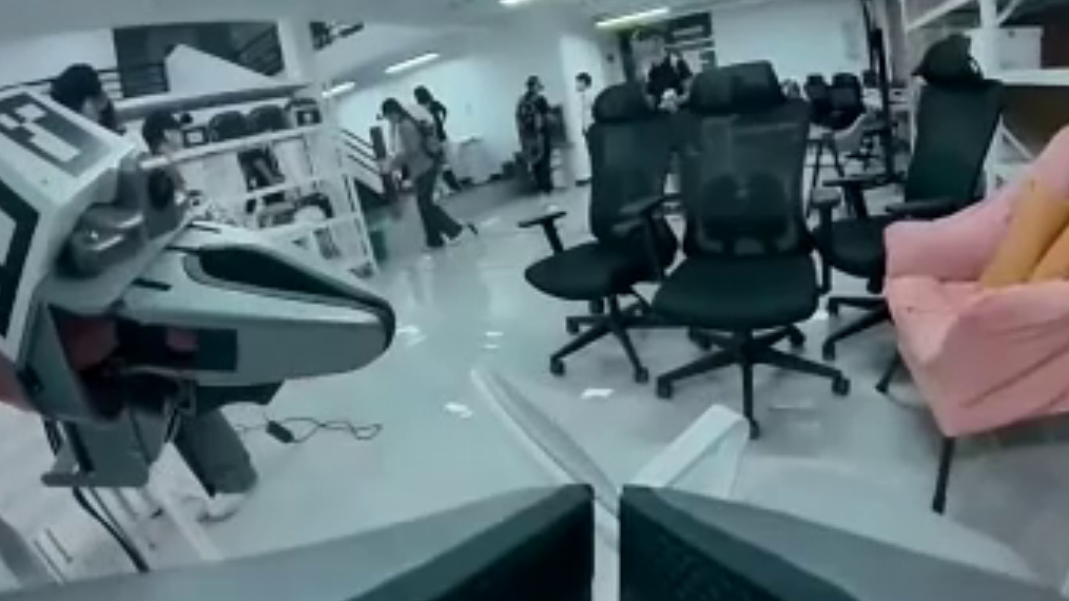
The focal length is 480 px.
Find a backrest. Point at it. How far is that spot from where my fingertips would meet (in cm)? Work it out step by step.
Where the fingertips would meet: pixel (574, 478), depth ~ 10.7 cm
Backrest: pixel (741, 143), depth ~ 171.7 cm
Ahead = object depth - fingertip depth = 171.7 - 10.7 = 161.0 cm
Right of the fingertips ~ 51.6 cm
Down from the fingertips ~ -45.7 cm
Total distance = sqrt(ahead**2 + right**2 + down**2) = sqrt(161.0**2 + 51.6**2 + (-45.7)**2) = 175.1 cm
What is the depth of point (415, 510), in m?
1.36
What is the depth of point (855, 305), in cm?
196.0
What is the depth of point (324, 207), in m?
4.30
